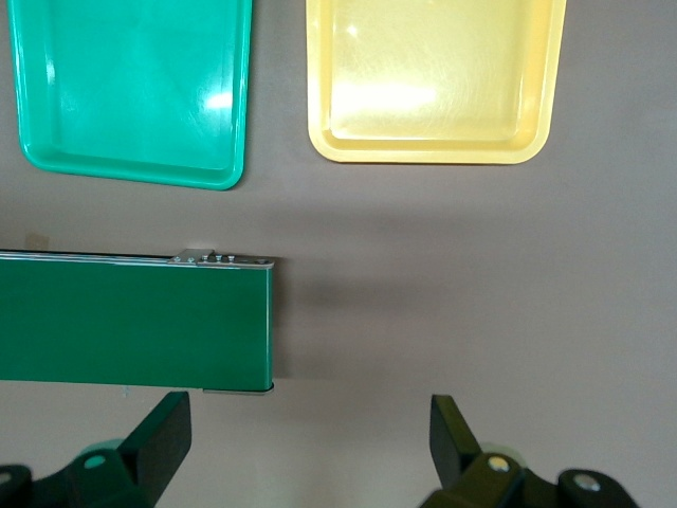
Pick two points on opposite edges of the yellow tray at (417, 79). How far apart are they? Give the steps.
True size ≈ 26.5 cm
Opposite edges: (308, 82), (554, 82)
Size in pixels = 554 − 308 = 246 px
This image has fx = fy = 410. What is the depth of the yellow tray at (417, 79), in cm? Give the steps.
Depth = focal length × true size / size in pixels = 410 × 26.5 / 246 = 44.2 cm
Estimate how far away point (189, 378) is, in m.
0.475
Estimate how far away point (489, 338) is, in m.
0.535
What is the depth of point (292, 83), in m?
0.461
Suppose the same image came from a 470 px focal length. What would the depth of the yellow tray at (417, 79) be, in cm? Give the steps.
Depth = focal length × true size / size in pixels = 470 × 26.5 / 246 = 50.6 cm
